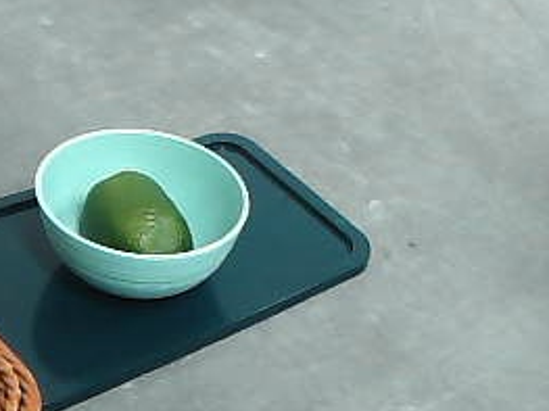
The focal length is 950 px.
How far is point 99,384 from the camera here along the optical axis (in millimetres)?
490

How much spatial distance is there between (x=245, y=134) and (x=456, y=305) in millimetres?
214

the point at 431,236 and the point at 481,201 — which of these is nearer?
the point at 431,236

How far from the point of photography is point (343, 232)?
0.63 m

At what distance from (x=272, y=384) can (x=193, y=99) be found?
0.30m

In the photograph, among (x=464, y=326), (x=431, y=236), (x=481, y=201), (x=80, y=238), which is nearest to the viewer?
(x=80, y=238)

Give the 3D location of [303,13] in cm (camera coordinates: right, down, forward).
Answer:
(2.7, -17.4, 89.3)

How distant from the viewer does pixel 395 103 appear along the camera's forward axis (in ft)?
2.60

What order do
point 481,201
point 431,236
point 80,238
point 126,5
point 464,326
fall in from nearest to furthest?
point 80,238 < point 464,326 < point 431,236 < point 481,201 < point 126,5

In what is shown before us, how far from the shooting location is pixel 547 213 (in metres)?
0.70

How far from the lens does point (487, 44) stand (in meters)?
0.91

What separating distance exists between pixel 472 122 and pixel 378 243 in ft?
0.65

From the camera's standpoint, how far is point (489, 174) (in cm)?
73.2

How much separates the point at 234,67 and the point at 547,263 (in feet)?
0.99

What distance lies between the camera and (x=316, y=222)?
0.64 m

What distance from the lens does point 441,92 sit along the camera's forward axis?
2.686 feet

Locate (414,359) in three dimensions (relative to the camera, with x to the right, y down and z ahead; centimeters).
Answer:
(8.3, 9.1, 55.2)

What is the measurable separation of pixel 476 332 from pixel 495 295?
0.04 m

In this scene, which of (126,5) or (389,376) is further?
(126,5)

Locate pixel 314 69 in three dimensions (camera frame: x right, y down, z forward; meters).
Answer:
(0.033, -0.113, 0.813)

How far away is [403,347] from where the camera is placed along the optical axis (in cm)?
55.9

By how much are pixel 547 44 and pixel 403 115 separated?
9.14 inches
